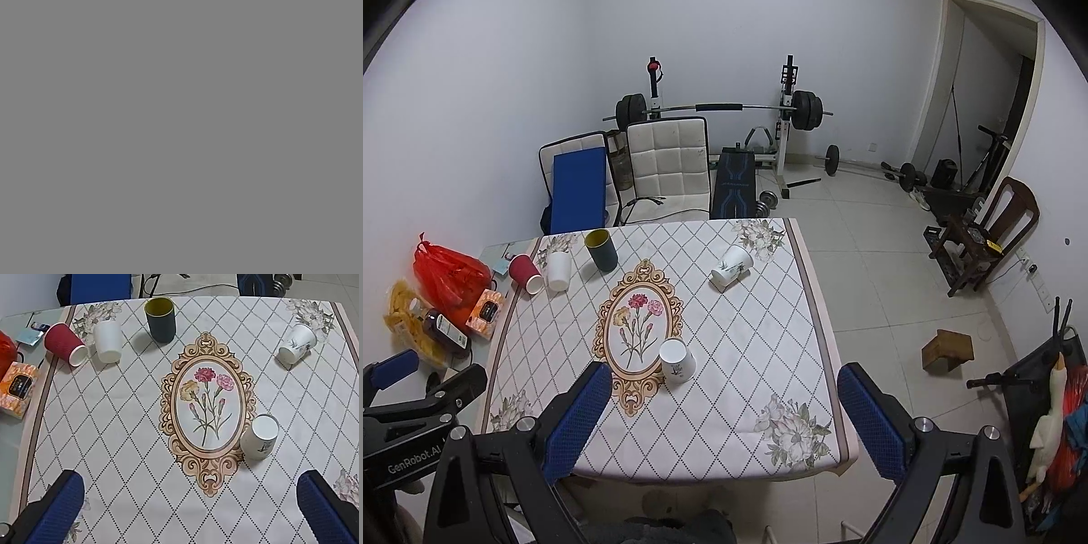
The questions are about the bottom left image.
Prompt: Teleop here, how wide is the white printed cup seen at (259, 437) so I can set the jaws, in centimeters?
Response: 6.5 cm

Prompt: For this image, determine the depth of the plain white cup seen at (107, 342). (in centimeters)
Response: 69.7 cm

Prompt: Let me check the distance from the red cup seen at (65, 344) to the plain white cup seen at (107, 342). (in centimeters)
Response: 11.9 cm

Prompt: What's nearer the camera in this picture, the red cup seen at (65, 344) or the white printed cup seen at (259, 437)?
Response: the white printed cup

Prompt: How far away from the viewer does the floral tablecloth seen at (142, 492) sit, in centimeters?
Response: 54.9 cm

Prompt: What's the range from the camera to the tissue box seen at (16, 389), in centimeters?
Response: 64.0 cm

